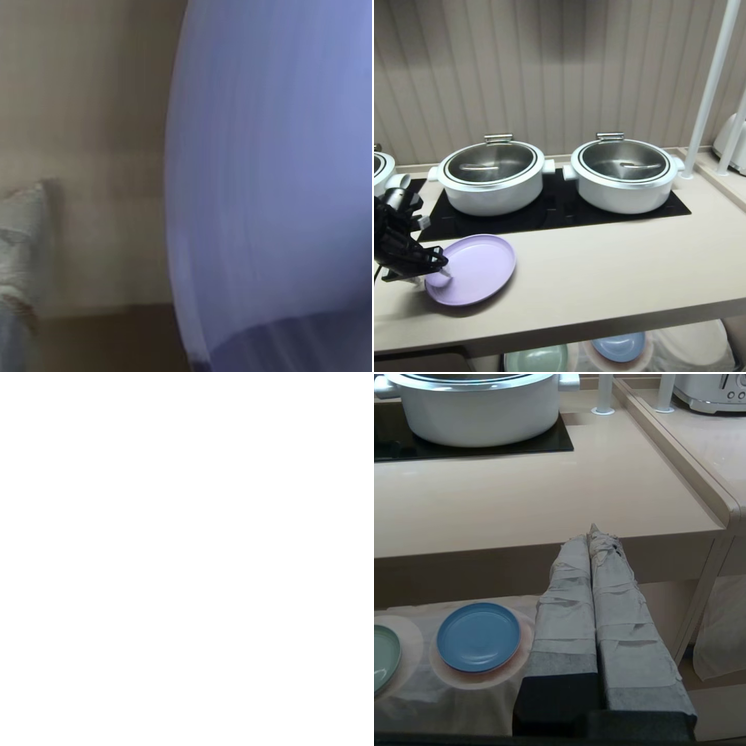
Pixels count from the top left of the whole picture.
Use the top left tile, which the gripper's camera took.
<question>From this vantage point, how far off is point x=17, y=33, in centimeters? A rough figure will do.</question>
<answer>Approx. 12cm.</answer>
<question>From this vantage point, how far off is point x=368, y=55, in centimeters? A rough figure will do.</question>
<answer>Approx. 13cm.</answer>
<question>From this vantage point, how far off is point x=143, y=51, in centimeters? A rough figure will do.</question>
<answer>Approx. 13cm.</answer>
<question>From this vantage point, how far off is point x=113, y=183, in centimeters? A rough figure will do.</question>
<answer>Approx. 13cm.</answer>
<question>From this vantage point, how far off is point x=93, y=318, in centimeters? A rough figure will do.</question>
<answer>Approx. 14cm.</answer>
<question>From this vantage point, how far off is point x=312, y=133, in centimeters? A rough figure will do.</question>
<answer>Approx. 13cm.</answer>
